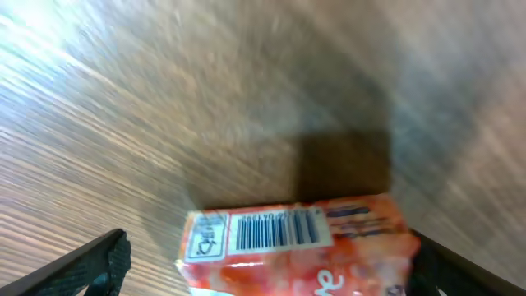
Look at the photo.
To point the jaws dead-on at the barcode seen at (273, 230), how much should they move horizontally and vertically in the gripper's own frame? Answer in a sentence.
Aiming the tool tip at the barcode seen at (273, 230) without moving forward requires 0.4 cm to the right and 0.9 cm up.
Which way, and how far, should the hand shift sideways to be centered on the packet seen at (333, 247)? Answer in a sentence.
Seen from the wrist camera, the packet seen at (333, 247) is offset from the fingertips by 2.2 cm to the right.
